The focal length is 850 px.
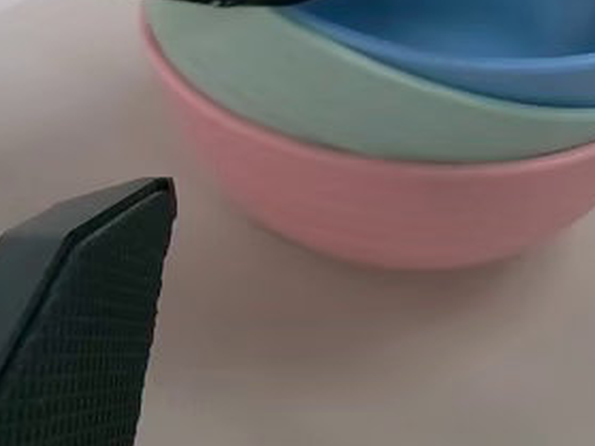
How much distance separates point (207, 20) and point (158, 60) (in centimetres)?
2.9

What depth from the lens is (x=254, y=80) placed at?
16.5cm

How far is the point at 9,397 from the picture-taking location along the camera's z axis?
0.214 feet

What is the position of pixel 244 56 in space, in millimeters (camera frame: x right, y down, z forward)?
(-10, -32, 162)

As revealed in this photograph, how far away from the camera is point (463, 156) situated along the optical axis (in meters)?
0.163

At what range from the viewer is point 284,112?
167 mm

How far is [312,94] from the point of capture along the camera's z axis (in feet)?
0.523

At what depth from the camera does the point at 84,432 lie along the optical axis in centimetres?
7.7

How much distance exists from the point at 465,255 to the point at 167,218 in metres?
0.106

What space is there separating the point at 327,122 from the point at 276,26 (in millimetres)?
22

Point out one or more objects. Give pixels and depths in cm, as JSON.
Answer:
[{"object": "green bowl", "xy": [406, 94], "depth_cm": 15.2}, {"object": "blue bowl", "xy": [555, 7], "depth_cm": 22.1}, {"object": "pink bowl", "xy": [406, 201], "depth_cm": 17.5}]

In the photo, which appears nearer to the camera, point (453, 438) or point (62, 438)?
point (62, 438)

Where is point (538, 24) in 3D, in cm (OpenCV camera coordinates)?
(6.6, -5.4, 22.2)

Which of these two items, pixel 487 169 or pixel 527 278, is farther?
pixel 527 278

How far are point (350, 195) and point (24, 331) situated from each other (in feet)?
0.375

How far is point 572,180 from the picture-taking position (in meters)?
0.174

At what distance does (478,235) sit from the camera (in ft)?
0.610

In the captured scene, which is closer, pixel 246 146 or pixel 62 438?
pixel 62 438
